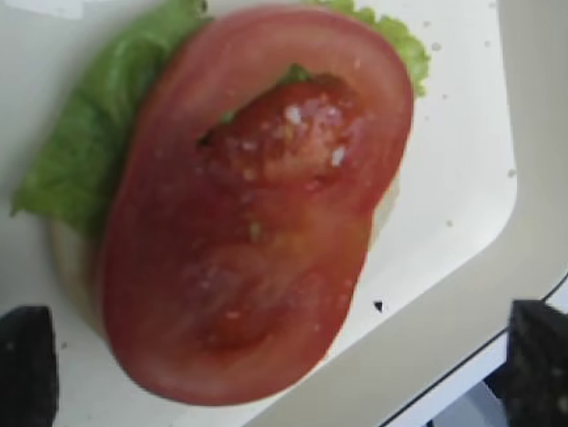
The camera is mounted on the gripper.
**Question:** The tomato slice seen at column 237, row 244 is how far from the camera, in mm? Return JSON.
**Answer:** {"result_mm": 136}

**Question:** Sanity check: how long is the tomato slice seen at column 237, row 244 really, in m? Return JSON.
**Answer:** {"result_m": 0.09}

